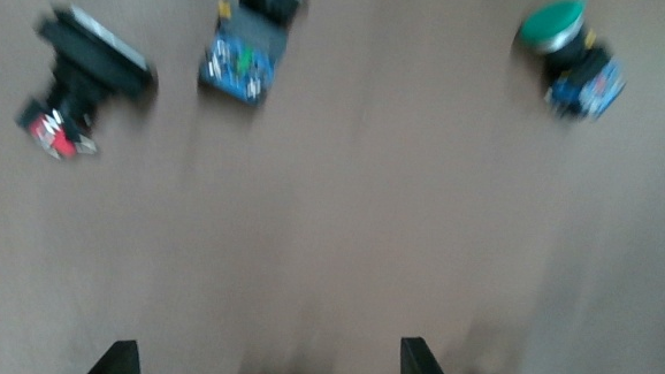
Looking at the wrist feed, should the fingers be moved up or down to point at the load switch at (242,59)?
[A] up
[B] down
-> A
For alignment with the load switch at (242,59), is a left correction of the hand required?
[A] No
[B] Yes
-> B
With 0.038 m more along my pointing direction, would I still be short of the load switch at (242,59)?
[A] No
[B] Yes
-> B
